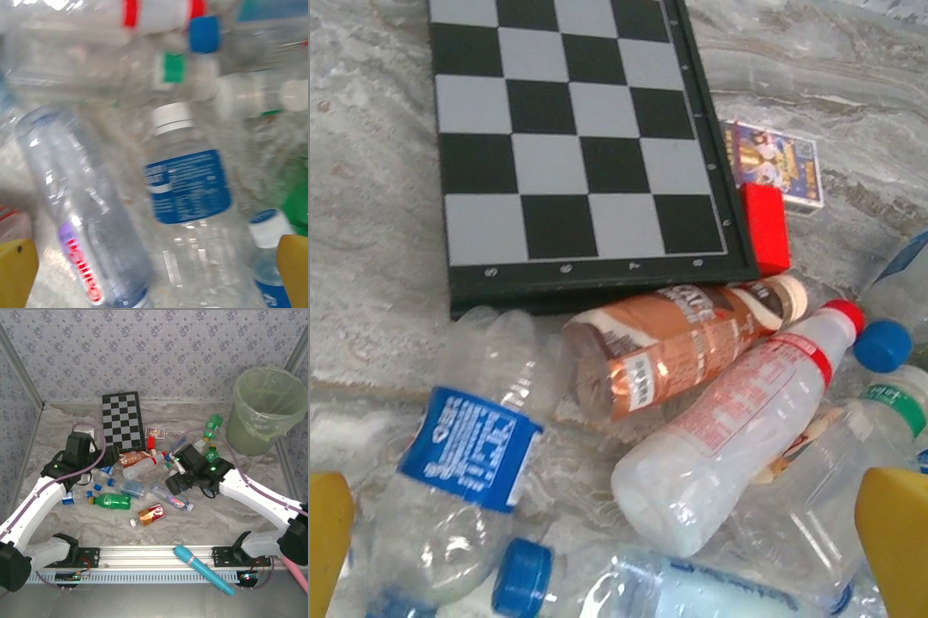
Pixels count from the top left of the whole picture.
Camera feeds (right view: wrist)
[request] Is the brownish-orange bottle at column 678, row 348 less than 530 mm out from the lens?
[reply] Yes.
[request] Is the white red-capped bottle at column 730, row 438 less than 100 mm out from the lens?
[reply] No.
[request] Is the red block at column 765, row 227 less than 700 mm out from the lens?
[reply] Yes.
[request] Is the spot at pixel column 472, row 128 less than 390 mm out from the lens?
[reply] Yes.
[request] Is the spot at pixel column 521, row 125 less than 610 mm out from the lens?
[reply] Yes.
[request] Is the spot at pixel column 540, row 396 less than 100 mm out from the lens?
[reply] No.
